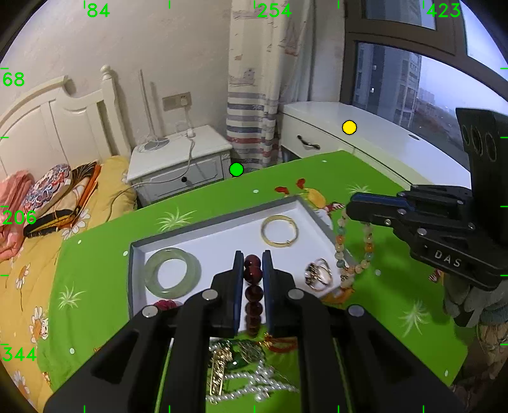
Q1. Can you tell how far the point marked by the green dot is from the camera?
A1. About 42.7 inches.

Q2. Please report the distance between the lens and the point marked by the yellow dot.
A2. About 21.2 inches.

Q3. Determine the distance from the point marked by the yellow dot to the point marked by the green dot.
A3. About 26.7 inches.

